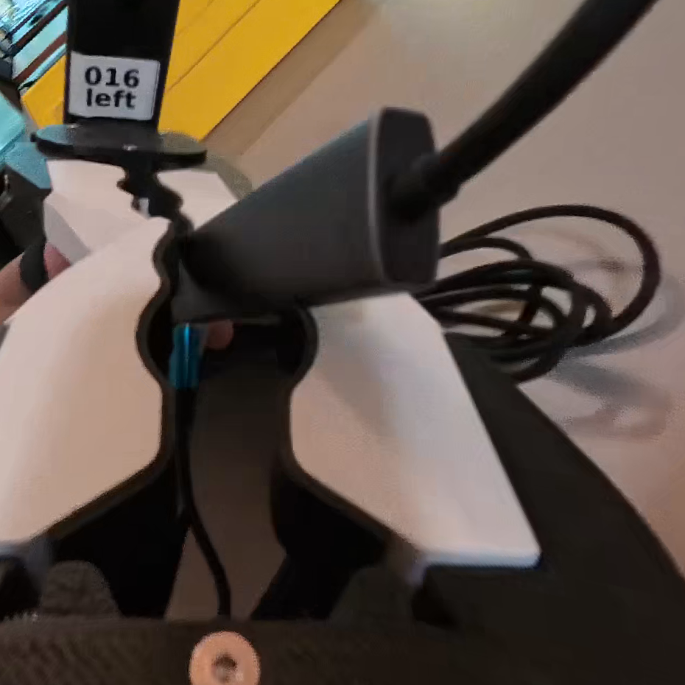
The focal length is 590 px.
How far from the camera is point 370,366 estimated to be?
0.303 ft

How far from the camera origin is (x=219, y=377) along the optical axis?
273 mm

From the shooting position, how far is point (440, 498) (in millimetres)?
76

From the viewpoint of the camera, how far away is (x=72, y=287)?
0.316ft

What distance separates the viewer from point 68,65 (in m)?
0.225

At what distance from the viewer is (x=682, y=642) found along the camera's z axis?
0.226 ft

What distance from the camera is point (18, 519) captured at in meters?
0.064

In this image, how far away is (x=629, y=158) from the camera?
0.747 feet

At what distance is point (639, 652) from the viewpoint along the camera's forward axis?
6.7cm

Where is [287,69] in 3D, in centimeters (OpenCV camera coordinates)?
(-4.7, -22.4, 45.6)
